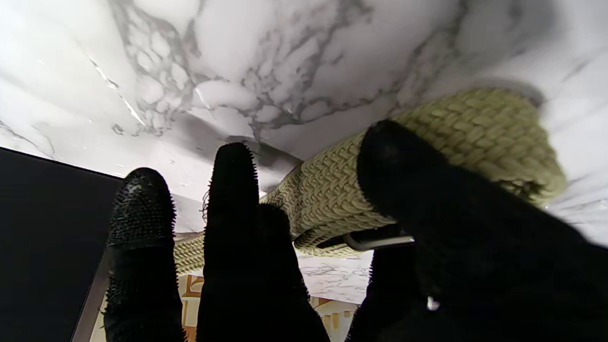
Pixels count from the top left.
- estimated depth of the small roll at pixel (333, 186): 112 millimeters
- depth of pixel (25, 181): 144 millimeters
- spatial distance pixel (585, 232) to the small roll at pixel (333, 186): 200 millimeters
